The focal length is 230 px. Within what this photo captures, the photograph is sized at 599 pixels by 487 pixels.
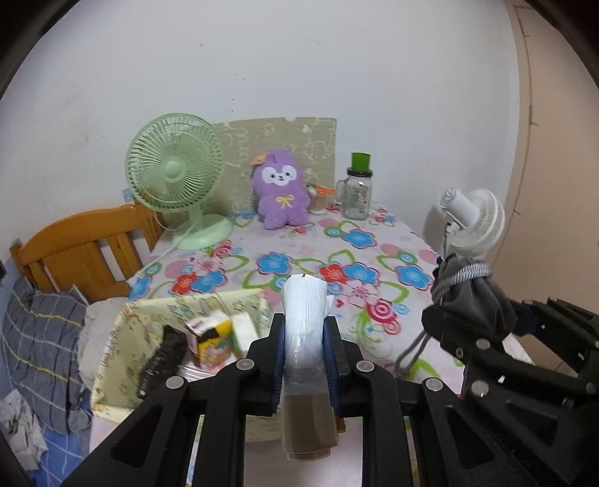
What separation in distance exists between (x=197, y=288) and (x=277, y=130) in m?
0.482

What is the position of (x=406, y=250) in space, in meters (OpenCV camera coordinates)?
(0.251, -0.027, 0.515)

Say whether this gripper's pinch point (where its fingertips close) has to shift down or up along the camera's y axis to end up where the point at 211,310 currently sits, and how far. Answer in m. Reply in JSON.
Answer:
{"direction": "down", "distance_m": 0.025}

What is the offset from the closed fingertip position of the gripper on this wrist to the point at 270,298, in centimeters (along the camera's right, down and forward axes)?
(-5.4, 2.9, 26.4)

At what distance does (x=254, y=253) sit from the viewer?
0.510m

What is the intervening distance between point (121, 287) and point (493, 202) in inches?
56.61

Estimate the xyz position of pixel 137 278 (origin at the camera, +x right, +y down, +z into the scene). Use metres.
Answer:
(-0.379, 0.038, 0.433)

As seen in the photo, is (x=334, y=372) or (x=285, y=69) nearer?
(x=334, y=372)

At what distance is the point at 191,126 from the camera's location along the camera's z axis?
14.00 inches

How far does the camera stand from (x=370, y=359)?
29.1 centimetres

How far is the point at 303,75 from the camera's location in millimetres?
499

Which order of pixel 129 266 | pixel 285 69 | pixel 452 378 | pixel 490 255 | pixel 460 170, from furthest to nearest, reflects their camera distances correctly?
pixel 490 255
pixel 460 170
pixel 129 266
pixel 285 69
pixel 452 378

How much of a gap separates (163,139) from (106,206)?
43.3 cm

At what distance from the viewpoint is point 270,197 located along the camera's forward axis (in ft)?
1.885

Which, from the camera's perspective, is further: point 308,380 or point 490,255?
point 490,255

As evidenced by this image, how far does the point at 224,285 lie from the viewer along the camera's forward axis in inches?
16.57

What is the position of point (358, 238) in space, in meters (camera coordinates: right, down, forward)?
(0.139, -0.057, 0.556)

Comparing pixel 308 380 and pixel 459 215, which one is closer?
pixel 308 380

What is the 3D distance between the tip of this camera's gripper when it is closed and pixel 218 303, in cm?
16.6

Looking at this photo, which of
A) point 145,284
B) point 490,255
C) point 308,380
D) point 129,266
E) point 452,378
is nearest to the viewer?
point 308,380

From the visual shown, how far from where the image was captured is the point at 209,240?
1.784 feet

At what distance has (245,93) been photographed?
49.8 centimetres

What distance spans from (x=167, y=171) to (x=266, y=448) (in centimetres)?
47.6

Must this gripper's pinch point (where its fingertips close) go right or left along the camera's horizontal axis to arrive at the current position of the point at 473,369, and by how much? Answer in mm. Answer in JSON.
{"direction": "right", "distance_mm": 71}

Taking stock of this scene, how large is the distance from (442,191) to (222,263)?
0.901 metres

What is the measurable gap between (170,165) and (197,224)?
0.213 meters

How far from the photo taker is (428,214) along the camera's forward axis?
876 mm
